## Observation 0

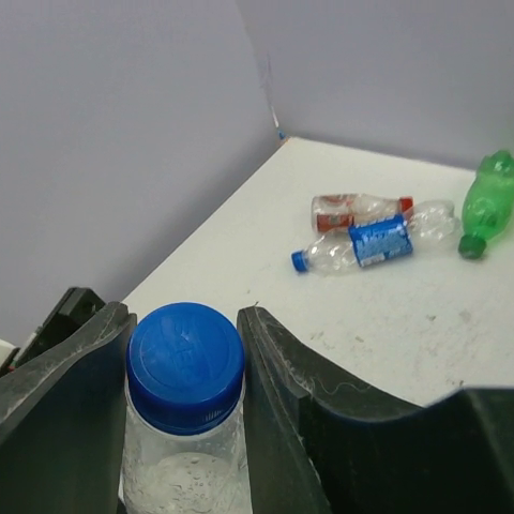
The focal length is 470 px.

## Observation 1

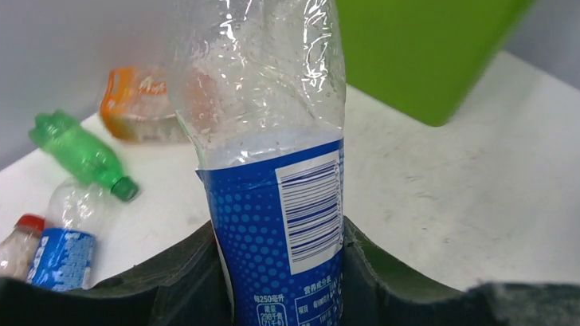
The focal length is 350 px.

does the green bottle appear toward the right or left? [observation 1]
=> left
